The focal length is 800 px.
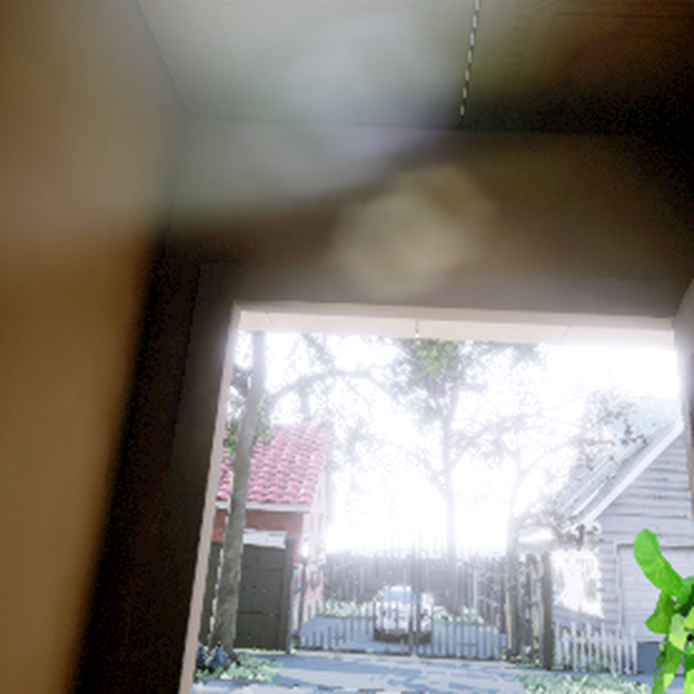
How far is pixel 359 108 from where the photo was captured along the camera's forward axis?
2735 millimetres

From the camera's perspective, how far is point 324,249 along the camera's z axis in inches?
107

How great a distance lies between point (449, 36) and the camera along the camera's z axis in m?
2.27

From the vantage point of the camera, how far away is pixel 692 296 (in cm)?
220

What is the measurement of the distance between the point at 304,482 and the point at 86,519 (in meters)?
27.5

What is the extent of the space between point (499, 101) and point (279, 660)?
2043 centimetres

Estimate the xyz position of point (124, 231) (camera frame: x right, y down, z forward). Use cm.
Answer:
(-65, -35, 235)

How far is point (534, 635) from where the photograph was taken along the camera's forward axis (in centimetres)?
2425

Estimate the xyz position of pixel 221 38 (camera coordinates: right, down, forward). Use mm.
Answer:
(-392, -961, 2376)

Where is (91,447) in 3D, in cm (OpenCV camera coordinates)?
(-68, 24, 230)

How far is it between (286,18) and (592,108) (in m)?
1.10

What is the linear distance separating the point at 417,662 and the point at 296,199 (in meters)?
21.2

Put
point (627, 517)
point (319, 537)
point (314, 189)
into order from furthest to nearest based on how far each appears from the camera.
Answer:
point (319, 537) → point (627, 517) → point (314, 189)

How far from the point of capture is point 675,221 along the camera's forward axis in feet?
8.76

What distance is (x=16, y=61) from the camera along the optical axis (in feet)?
5.31

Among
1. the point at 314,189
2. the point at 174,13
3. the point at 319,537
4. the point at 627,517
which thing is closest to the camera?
the point at 174,13

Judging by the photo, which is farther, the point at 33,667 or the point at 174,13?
the point at 174,13

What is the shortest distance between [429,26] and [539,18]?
0.32 metres

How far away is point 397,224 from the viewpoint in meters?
2.73

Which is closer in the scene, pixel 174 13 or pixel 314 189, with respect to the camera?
pixel 174 13

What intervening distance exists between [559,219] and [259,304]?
1065 mm

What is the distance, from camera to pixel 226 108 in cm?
280
